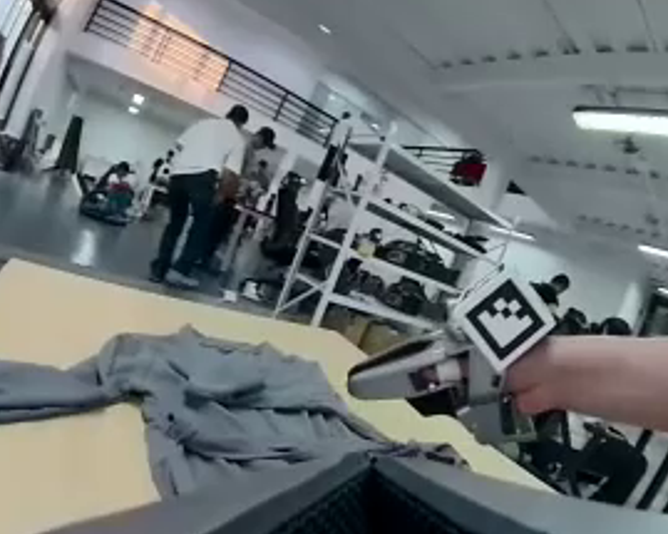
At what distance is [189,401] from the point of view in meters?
0.52

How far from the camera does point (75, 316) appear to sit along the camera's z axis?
65.4 centimetres

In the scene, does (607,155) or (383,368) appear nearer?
(383,368)

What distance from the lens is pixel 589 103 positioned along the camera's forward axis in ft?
8.31

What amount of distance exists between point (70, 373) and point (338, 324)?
9.052 feet

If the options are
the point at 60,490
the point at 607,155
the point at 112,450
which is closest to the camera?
the point at 60,490

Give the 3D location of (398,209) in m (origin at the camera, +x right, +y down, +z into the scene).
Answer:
(0.498, -0.448, 2.860)

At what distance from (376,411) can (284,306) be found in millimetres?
2448

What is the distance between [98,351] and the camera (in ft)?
1.88

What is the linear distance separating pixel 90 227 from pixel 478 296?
4200 millimetres

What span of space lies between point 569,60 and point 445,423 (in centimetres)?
260.9

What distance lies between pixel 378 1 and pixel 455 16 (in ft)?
2.05

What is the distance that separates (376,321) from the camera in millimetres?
3236

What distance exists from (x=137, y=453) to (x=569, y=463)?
2.13m

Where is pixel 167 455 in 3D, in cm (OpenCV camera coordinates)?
(-19.3, 21.4, 38.5)

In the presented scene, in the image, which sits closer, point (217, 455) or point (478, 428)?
point (478, 428)

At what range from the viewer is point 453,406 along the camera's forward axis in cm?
33.4

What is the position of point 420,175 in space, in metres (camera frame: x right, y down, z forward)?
(0.724, -0.780, 3.052)

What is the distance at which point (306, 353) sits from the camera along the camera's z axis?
3.235 ft

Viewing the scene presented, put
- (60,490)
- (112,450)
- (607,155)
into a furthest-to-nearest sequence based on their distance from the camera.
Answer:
(607,155), (112,450), (60,490)

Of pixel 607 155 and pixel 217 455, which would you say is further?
pixel 607 155

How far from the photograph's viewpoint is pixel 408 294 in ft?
11.21

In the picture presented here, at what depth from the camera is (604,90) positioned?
7.438 feet
